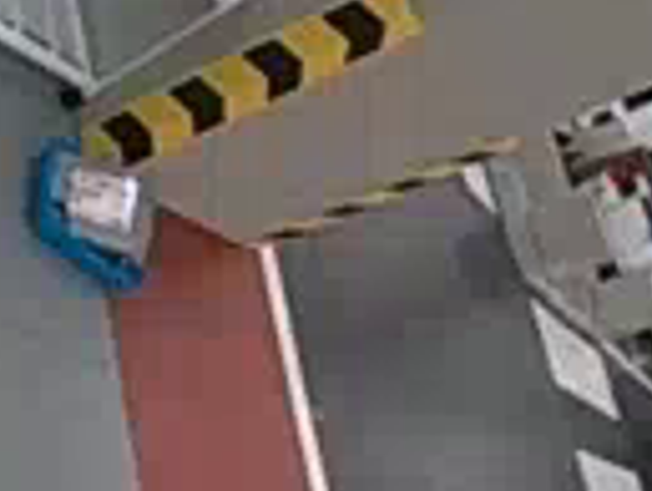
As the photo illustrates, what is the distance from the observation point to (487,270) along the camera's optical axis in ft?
19.52

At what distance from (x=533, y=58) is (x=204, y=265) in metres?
0.97

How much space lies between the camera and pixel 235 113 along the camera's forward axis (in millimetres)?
2388

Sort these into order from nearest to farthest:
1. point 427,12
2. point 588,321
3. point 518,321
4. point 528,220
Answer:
point 427,12
point 518,321
point 528,220
point 588,321

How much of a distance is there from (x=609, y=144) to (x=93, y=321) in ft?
25.43

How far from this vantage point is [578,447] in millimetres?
6455

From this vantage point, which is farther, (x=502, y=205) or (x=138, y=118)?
(x=502, y=205)

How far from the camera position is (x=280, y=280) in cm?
328.2

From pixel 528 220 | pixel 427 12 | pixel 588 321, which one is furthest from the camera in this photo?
pixel 588 321

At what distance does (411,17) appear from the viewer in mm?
2244

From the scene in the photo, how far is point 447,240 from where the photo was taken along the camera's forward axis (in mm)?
5371

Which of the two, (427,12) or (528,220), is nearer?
(427,12)

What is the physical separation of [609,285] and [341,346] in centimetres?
525.4

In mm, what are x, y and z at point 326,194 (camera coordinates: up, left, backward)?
(126, 6, -2900)

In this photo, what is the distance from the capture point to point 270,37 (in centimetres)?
231.4

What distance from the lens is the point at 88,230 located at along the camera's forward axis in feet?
7.28

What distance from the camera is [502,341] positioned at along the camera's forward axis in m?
5.68

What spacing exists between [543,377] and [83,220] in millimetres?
4455

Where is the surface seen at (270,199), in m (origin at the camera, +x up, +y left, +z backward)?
(0.111, 0.148, -2.849)

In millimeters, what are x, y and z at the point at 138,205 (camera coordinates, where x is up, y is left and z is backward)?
(82, 399, -2324)

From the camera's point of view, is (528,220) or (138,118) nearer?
(138,118)

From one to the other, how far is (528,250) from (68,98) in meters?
4.85

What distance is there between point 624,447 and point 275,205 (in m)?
5.74
